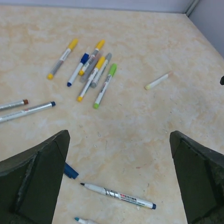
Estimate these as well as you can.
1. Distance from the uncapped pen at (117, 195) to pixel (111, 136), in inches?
4.3
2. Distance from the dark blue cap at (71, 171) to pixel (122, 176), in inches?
3.6
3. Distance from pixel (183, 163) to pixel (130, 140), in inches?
10.0
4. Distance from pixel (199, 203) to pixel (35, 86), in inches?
13.8
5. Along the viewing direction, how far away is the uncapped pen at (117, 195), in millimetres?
300
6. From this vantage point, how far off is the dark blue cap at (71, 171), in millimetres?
295
